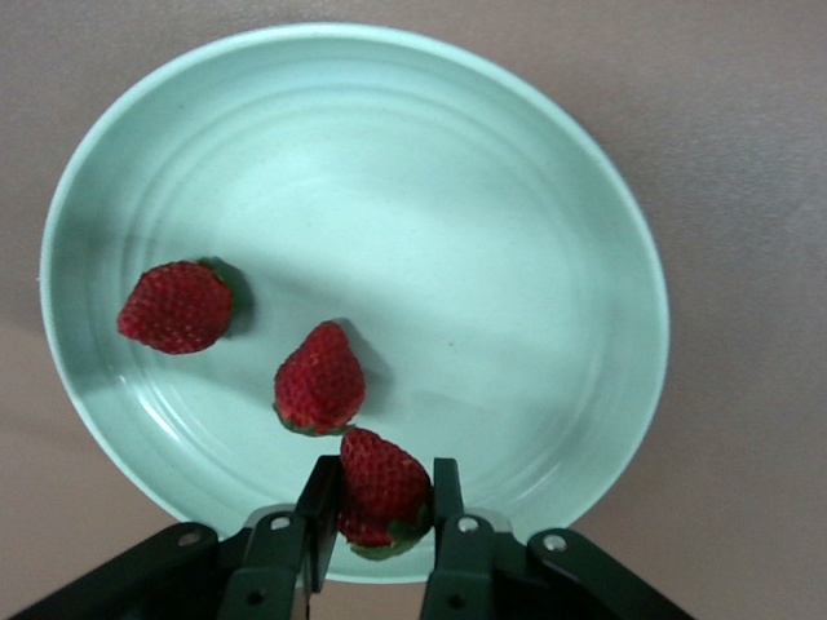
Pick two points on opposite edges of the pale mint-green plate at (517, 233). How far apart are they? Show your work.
Physical span ≈ 18.7 cm
Edges: (40, 277), (664, 285)
Span in the image = √((664 - 40)² + (285 - 277)²) = 624 px
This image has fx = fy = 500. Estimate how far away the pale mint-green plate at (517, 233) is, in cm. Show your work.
Depth = focal length × physical span / span in the image = 500 × 18.7 / 624 = 15.0 cm
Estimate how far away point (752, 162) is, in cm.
15.1
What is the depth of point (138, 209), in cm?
15.8
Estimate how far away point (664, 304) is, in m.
0.144
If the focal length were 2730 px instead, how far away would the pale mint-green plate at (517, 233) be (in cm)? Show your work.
Depth = focal length × physical span / span in the image = 2730 × 18.7 / 624 = 81.8 cm
